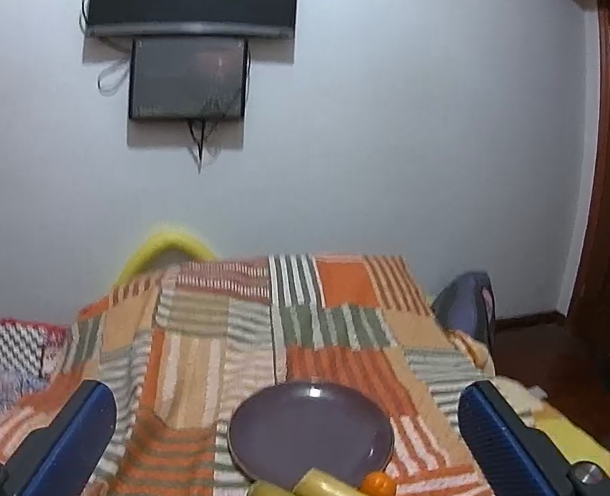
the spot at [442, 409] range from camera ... 51.9 cm.
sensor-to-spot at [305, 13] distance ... 136.8 cm.
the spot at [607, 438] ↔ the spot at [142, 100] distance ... 213.7 cm.
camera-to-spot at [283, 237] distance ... 158.7 cm.
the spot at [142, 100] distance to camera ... 123.6 cm.
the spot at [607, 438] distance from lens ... 119.4 cm.
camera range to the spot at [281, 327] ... 69.9 cm.
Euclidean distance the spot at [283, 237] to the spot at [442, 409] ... 113.3 cm.
